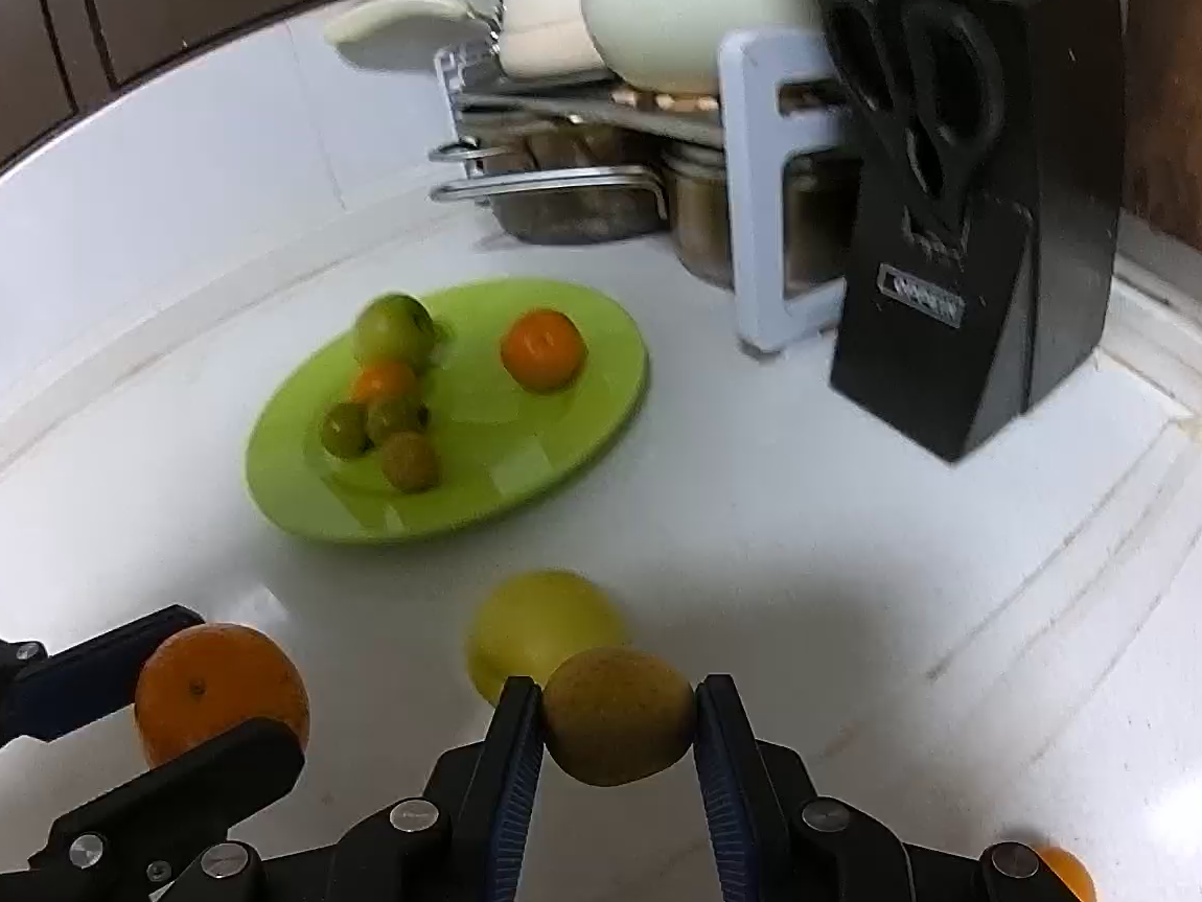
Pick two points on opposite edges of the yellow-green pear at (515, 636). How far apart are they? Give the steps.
Real span ≈ 4.8 cm
Edge pixels: (465, 661), (605, 592)
Span in pixels = sqrt((605 - 465)^2 + (661 - 592)^2) = 156 px
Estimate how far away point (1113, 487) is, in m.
0.237
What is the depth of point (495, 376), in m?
0.345
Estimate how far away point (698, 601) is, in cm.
23.2
